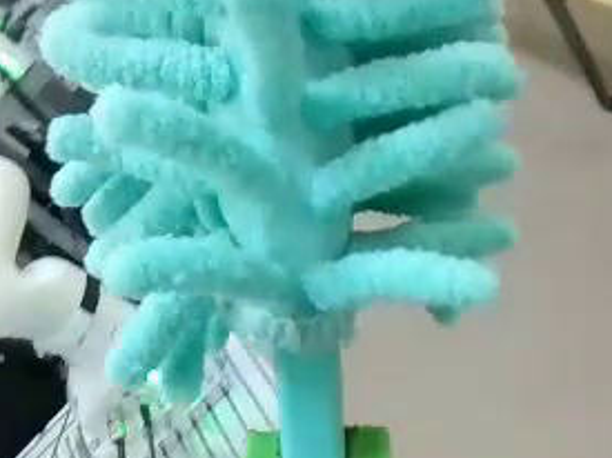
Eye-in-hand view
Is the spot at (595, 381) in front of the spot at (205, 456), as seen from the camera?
Yes.
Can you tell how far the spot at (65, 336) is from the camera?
38.5 inches.
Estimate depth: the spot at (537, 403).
It's roughly 24.1 inches from the lens.
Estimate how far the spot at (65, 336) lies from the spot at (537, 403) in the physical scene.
They're about 23.9 inches apart.
